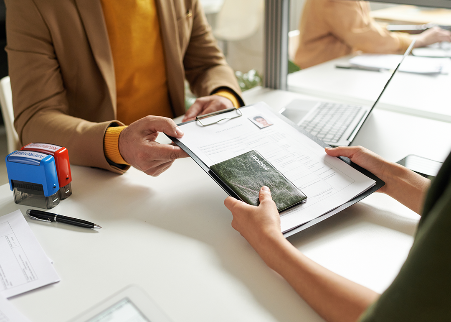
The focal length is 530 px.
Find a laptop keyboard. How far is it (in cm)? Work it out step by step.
Position in the image: (330, 120)
Opposite edges: (306, 130), (361, 108)
Apparent size = √((361 - 306)² + (130 - 108)²) = 59 px
Real size ≈ 13.2 cm
Distance = focal length · real size / apparent size = 530 · 13.2 / 59 = 118.6 cm
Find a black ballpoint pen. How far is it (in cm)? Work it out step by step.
Position in the image: (59, 219)
Opposite edges: (26, 212), (100, 227)
Apparent size = √((100 - 26)² + (227 - 212)²) = 76 px
Real size ≈ 12.0 cm
Distance = focal length · real size / apparent size = 530 · 12.0 / 76 = 83.7 cm
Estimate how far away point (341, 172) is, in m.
0.878
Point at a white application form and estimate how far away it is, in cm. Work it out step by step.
Position in the image: (282, 155)
Opposite edges: (186, 123), (355, 196)
Apparent size = √((355 - 186)² + (196 - 123)²) = 184 px
Real size ≈ 31.4 cm
Distance = focal length · real size / apparent size = 530 · 31.4 / 184 = 90.4 cm
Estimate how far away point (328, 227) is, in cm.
81.9
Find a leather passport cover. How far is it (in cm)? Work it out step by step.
Position in the image: (257, 178)
Opposite edges: (212, 165), (306, 200)
Apparent size = √((306 - 212)² + (200 - 165)²) = 100 px
Real size ≈ 16.1 cm
Distance = focal length · real size / apparent size = 530 · 16.1 / 100 = 85.3 cm
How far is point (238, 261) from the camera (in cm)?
75.9
